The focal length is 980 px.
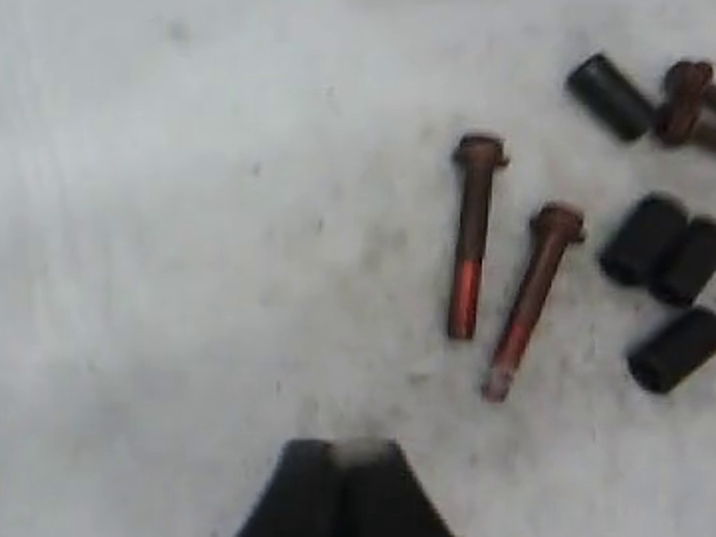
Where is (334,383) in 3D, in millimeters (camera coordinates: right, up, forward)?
(-8, -37, 318)

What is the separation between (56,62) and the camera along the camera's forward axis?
0.307 m

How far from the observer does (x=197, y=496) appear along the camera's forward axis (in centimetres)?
29.6

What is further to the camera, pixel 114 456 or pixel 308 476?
pixel 114 456

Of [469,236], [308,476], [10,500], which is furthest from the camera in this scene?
[469,236]

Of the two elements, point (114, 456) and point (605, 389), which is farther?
point (605, 389)

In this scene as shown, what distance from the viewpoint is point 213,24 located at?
0.330 meters

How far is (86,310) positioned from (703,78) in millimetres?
247

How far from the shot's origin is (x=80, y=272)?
296 millimetres

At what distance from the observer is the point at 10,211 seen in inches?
11.53

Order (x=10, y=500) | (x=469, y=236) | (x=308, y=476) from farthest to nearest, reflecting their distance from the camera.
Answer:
1. (x=469, y=236)
2. (x=10, y=500)
3. (x=308, y=476)

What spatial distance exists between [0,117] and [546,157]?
7.56 inches

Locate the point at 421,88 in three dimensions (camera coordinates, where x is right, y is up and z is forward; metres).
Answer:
(0.023, 0.065, 0.353)

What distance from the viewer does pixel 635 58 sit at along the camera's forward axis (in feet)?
1.279

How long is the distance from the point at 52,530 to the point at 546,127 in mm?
221

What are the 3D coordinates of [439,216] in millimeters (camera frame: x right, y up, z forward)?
(29, 18, 344)

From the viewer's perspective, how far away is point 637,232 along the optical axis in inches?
14.05

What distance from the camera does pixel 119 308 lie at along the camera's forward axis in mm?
298

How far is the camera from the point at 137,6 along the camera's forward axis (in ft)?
1.054

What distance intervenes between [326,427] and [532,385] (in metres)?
0.077

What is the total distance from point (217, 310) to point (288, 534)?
8.71 inches

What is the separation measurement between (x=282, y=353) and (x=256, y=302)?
18 millimetres
